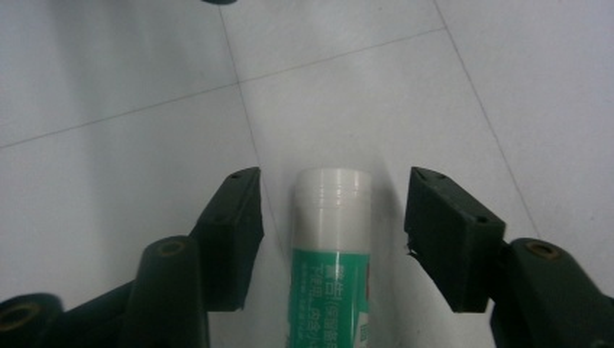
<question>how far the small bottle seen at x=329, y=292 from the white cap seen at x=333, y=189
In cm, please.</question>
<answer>2.9</answer>
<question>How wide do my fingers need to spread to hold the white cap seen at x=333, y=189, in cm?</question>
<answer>2.3</answer>
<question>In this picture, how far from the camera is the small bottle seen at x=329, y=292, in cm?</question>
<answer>8.7</answer>
